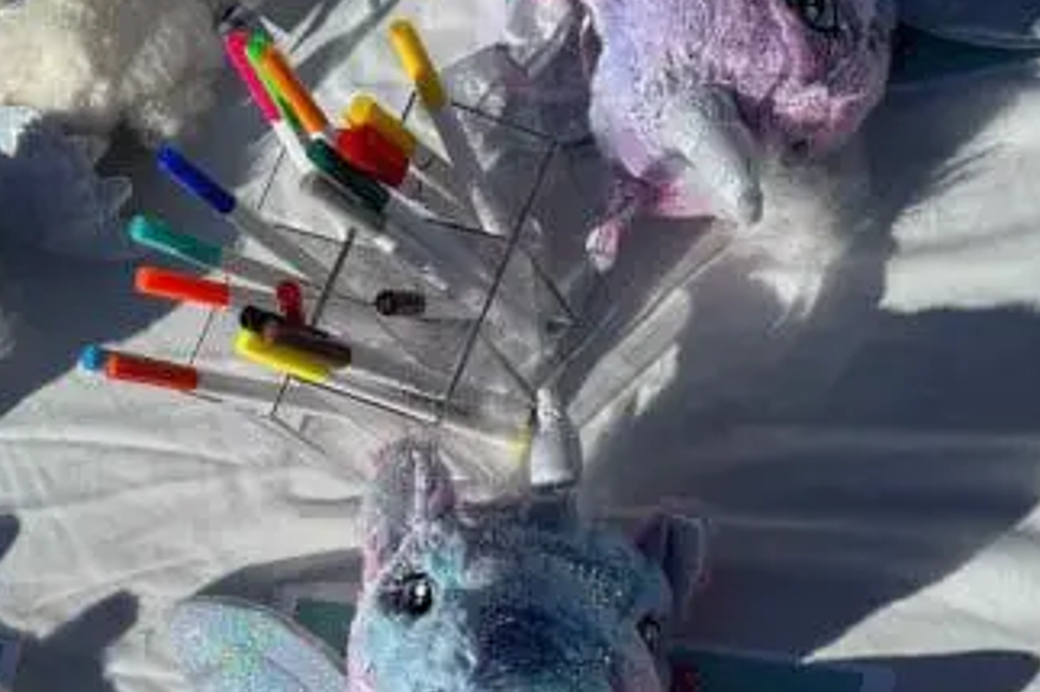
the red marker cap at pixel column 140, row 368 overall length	5 cm
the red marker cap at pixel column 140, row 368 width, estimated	1 cm
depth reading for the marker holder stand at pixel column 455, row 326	122 cm
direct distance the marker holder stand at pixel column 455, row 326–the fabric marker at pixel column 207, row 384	12 cm
